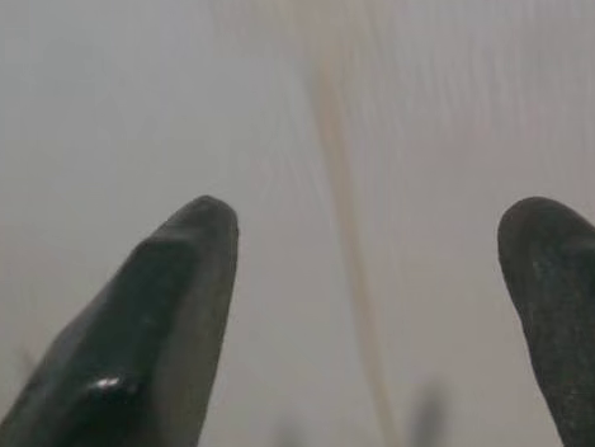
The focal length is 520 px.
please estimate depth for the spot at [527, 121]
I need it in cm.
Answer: 13.4 centimetres
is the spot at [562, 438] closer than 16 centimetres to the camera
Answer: yes
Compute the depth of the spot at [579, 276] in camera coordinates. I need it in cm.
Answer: 6.9 centimetres
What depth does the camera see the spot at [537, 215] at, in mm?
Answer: 89 millimetres
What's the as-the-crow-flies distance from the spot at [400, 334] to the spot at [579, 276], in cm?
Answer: 13.9 centimetres
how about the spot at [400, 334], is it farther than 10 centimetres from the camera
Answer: yes
